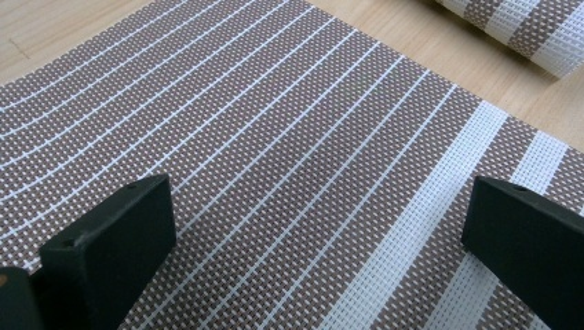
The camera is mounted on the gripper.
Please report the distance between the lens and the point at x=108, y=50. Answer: 0.139 m, roughly.
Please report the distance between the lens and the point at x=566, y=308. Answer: 0.060 m, roughly.
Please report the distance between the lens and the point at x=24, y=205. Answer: 0.106 m, roughly.
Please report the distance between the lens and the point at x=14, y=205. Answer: 0.105 m, roughly.
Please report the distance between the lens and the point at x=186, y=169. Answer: 0.113 m, roughly.
